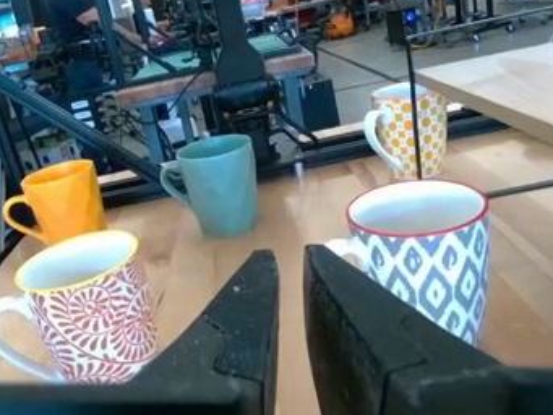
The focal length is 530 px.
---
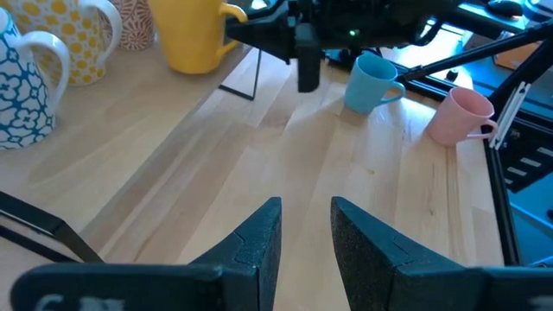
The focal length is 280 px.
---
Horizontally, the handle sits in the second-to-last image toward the left.
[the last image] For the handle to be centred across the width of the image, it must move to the right.
